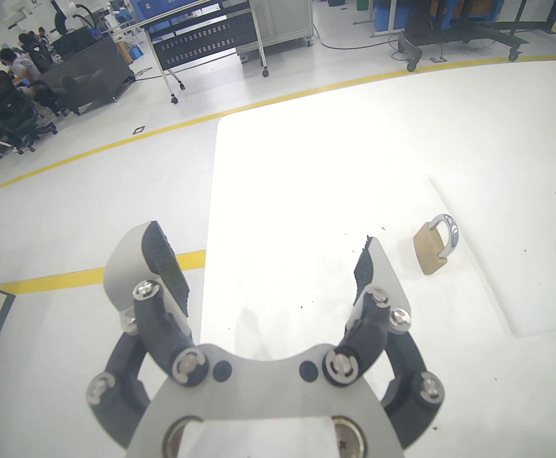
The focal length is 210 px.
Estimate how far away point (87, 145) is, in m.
2.222
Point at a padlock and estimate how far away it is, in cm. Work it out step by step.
Position in the image: (430, 253)
Edge pixels: (416, 256), (457, 229)
Size in pixels = √((457 - 416)² + (256 - 229)²) = 49 px
Actual size ≈ 4.9 cm
Distance from the camera = focal length · actual size / size in pixels = 210 · 4.9 / 49 = 21.0 cm
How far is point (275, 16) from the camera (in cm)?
225.4
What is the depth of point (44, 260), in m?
1.313
